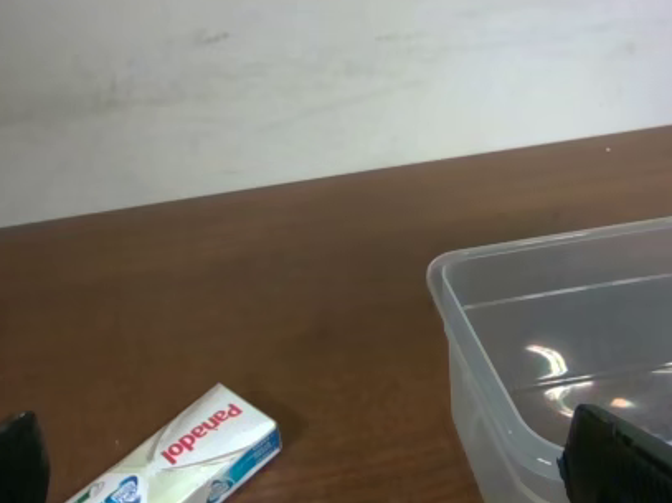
Give the lateral move that would center the gripper on the box @ (167, 485). -> left: 68 mm
how far till the fingertips are even with the box @ (167, 485) -> about 107 mm
Quick one: in the hand's frame, is the box @ (167, 485) up or down from the tool line, and how far? -> down: 141 mm
